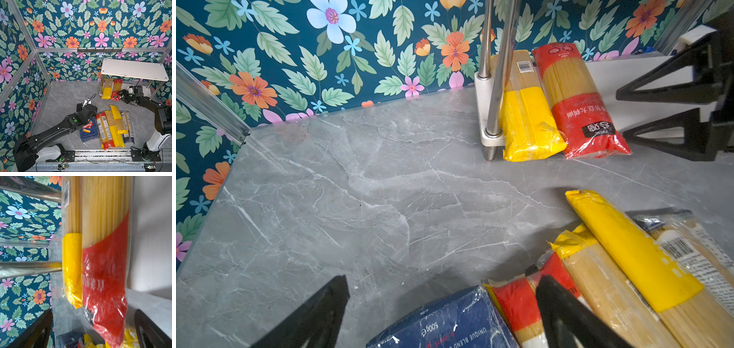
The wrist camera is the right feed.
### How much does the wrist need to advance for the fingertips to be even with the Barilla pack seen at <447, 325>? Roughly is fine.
Approximately 5cm.

